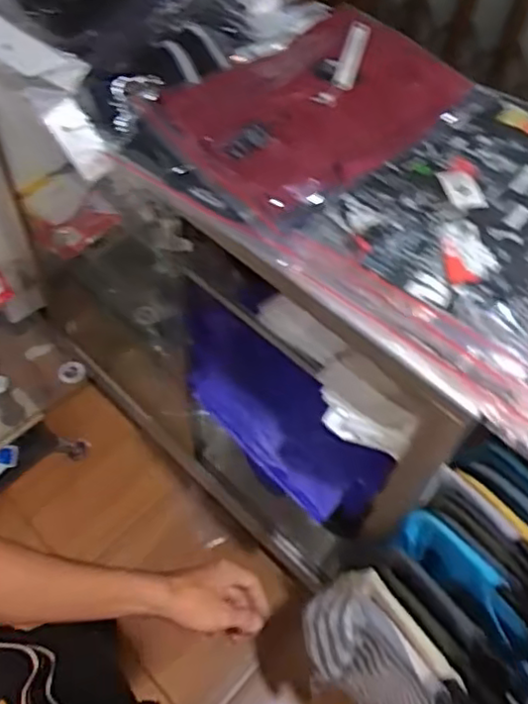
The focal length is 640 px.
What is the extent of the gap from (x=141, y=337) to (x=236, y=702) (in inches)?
33.76

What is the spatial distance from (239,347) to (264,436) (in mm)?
204

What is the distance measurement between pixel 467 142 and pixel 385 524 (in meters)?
0.54

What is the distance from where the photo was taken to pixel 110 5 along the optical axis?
2.472 ft

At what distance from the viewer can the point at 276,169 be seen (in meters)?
0.73

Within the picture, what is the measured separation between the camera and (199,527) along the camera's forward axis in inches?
65.55

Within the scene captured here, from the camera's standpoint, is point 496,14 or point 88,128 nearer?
point 88,128

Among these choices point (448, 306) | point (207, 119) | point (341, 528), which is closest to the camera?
point (448, 306)

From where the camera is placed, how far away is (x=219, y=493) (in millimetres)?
1596

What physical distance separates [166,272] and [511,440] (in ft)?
3.26

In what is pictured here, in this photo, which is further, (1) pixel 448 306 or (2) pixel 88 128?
(2) pixel 88 128

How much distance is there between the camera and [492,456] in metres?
1.03

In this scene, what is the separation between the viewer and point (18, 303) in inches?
67.56

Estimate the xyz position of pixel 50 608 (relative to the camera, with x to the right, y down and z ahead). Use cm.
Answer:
(-18.3, 21.6, 60.8)

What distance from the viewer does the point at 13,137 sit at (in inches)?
50.49

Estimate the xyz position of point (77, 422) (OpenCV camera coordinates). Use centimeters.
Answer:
(-46.6, 16.6, 170.2)

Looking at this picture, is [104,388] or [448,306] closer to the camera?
[448,306]

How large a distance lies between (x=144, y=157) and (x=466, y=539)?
67.3 centimetres

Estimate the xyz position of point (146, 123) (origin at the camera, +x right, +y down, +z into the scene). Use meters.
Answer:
(-0.145, -0.283, 0.767)

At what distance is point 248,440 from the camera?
42.74 inches

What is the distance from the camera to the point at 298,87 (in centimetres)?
78.7

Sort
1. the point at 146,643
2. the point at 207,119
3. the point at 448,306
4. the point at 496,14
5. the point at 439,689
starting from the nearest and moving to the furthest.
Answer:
the point at 448,306 → the point at 207,119 → the point at 439,689 → the point at 146,643 → the point at 496,14

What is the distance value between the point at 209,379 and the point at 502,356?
25.14 inches
